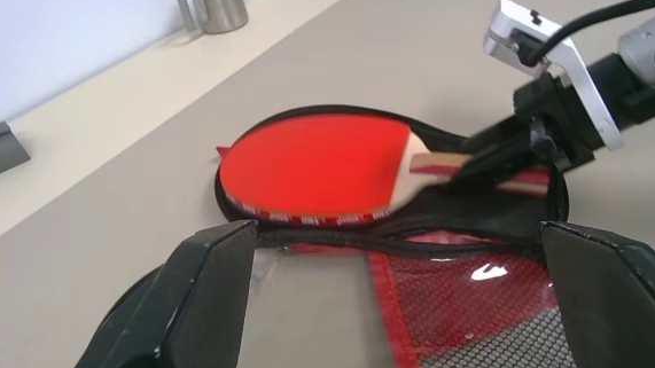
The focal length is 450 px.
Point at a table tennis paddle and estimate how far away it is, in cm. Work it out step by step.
Location: (342, 154)
Edge pixels: (219, 175), (409, 165)
Size in the image = sqrt((409 - 219)^2 + (175 - 165)^2) = 190 px
Actual size ≈ 14.6 cm
Depth = focal length * actual size / size in the image = 450 * 14.6 / 190 = 34.6 cm
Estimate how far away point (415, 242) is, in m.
0.283
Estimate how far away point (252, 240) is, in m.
0.103
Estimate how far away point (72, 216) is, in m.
0.384
